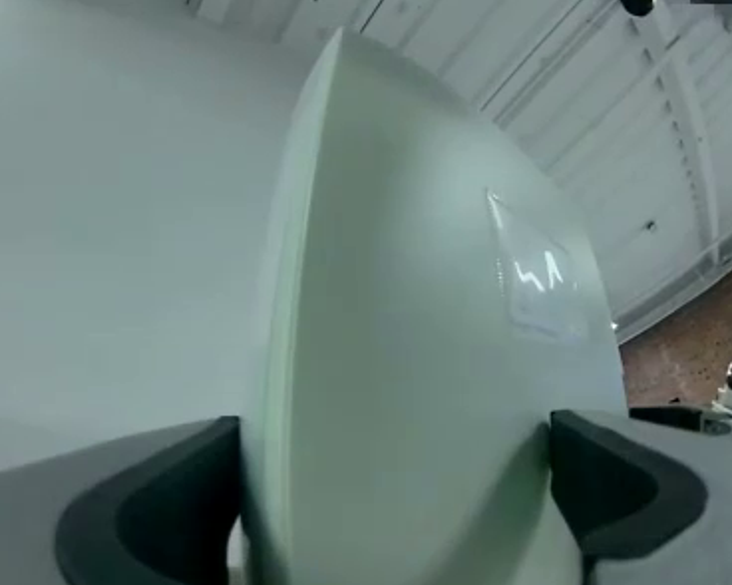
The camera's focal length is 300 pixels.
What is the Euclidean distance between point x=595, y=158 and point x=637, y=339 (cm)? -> 412.1 cm
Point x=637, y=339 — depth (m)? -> 3.880 m
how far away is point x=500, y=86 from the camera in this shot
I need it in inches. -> 50.7 in
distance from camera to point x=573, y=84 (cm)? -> 125.0 cm
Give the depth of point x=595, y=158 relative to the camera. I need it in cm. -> 164.8 cm
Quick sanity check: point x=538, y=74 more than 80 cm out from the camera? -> yes
